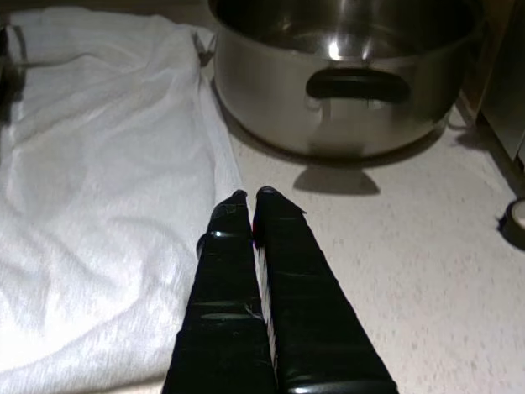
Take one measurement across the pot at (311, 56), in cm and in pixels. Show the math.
Actual span ≈ 22.3 cm
Edges: (215, 56), (470, 56)
Span in the image = 470 - 215 = 255 px
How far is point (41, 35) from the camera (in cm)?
66.3
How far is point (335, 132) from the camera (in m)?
0.468
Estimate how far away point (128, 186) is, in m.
0.477
